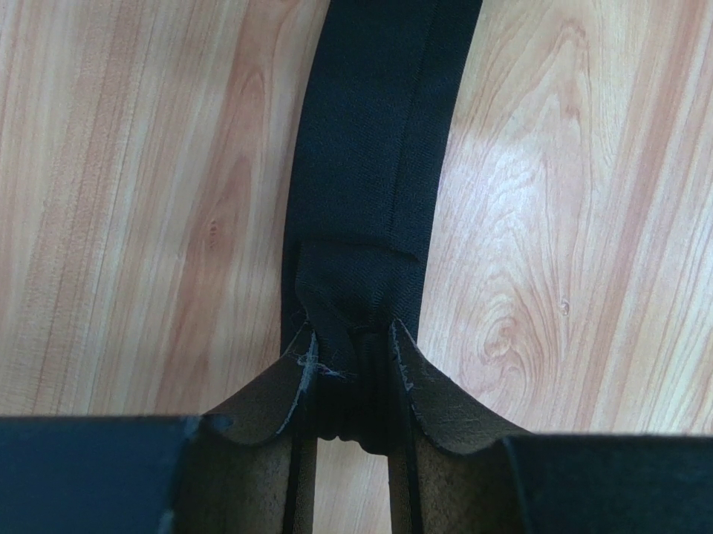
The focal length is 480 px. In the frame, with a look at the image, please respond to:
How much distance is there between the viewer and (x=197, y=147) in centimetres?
15.0

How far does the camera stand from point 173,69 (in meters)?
0.149

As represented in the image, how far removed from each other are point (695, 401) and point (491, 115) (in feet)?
0.424

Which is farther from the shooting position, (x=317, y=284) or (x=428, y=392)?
(x=317, y=284)

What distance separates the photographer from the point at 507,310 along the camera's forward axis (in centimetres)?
16.5

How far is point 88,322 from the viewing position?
0.147 metres

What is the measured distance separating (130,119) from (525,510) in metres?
0.151

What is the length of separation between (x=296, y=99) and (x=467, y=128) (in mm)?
57

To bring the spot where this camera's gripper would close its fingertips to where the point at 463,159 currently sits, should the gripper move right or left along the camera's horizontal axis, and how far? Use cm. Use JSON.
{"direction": "right", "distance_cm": 3.6}

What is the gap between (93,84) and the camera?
0.478 feet

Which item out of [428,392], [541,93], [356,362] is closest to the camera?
[428,392]

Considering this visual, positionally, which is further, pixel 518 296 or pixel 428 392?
pixel 518 296

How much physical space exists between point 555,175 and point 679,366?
8.5cm

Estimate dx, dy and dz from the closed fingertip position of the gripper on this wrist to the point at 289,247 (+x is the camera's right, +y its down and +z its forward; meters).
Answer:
(-0.021, -0.027, 0.001)

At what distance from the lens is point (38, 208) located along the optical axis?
5.68 inches

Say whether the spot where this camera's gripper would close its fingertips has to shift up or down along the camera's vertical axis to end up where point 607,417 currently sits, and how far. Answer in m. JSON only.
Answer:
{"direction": "down", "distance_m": 0.034}

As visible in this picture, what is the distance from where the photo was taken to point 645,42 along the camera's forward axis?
0.555 feet

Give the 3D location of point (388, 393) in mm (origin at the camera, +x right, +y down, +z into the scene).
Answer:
(9, 34, 129)

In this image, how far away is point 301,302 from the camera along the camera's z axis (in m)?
0.145

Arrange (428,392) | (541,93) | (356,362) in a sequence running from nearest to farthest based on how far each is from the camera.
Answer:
1. (428,392)
2. (356,362)
3. (541,93)

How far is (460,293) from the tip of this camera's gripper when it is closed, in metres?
0.039

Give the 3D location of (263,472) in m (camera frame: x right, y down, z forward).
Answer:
(-0.011, 0.025, 0.057)

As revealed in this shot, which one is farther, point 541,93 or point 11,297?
point 541,93

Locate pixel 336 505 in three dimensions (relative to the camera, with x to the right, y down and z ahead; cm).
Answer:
(-0.7, 7.9, 15.9)

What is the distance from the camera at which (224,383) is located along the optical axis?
0.153 m

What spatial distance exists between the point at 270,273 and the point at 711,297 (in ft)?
0.523

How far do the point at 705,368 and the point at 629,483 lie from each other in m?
0.184
